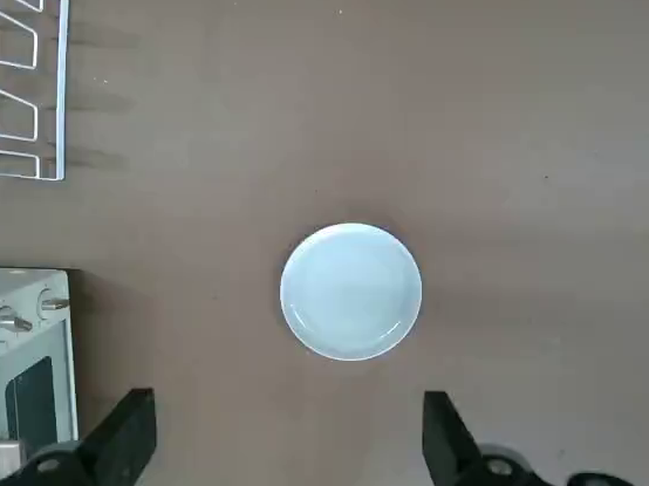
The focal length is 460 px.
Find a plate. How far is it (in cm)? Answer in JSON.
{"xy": [352, 278], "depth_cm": 60.0}
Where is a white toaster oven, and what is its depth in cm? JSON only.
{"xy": [7, 406], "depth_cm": 47.3}
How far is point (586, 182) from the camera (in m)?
0.590
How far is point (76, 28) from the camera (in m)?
0.564
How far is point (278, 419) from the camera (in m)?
0.643
